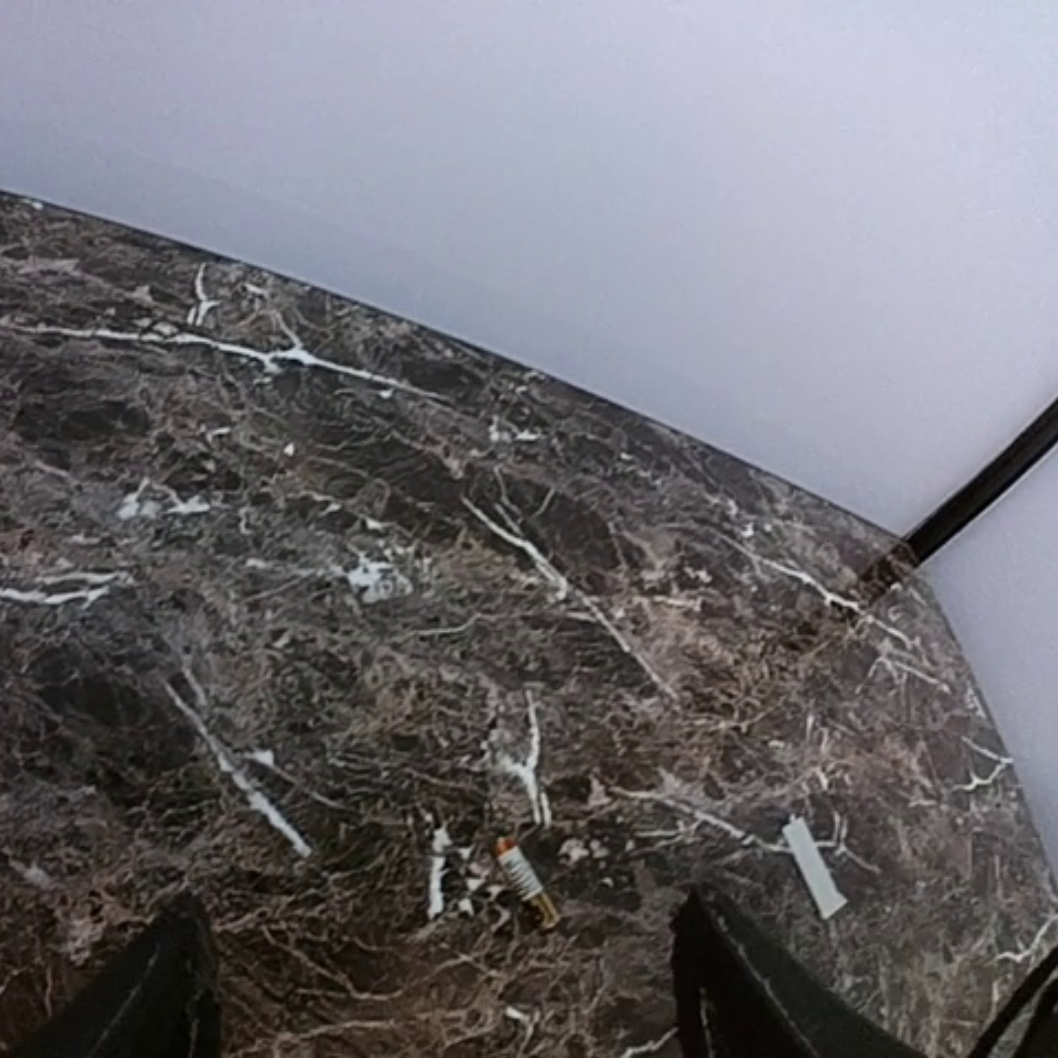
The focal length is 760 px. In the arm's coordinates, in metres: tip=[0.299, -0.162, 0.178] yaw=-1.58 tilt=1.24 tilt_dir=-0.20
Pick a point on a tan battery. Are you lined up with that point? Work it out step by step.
Tan battery: pixel (521, 876)
Going straight down, the gripper lands at: (199, 1029)
Offset right in the image ≈ 0.120 m
Offset up in the image ≈ 0.074 m
Image right, in the arm's axes = (cos(yaw), sin(yaw)) = (cos(-1.58), sin(-1.58)) = (-0.009, -1.000)
Image up, in the arm's axes = (-sin(yaw), cos(yaw)) = (1.000, -0.009)
Move = offset right · image right + offset up · image up = 0.120 · (-0.009, -1.000) + 0.074 · (1.000, -0.009) = (0.073, -0.121) m
Goal = tip + move = (0.299, -0.162) + (0.073, -0.121) = (0.372, -0.283) m
Length of the move = √(0.073² + (-0.121)²) = 0.141 m
Lined up (within 0.02 m)? 0.141 ≥ 0.02, so no
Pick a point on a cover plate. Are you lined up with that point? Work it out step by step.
Cover plate: pixel (812, 865)
Going straight down, the gripper lands at: (199, 1029)
Offset right in the image ≈ 0.332 m
Offset up in the image ≈ 0.097 m
Image right, in the arm's axes = (cos(yaw), sin(yaw)) = (cos(-1.58), sin(-1.58)) = (-0.009, -1.000)
Image up, in the arm's axes = (-sin(yaw), cos(yaw)) = (1.000, -0.009)
Move = offset right · image right + offset up · image up = 0.332 · (-0.009, -1.000) + 0.097 · (1.000, -0.009) = (0.094, -0.333) m
Goal = tip + move = (0.299, -0.162) + (0.094, -0.333) = (0.393, -0.495) m
Length of the move = √(0.094² + (-0.333)²) = 0.346 m
Lined up (within 0.02 m)? 0.346 ≥ 0.02, so no
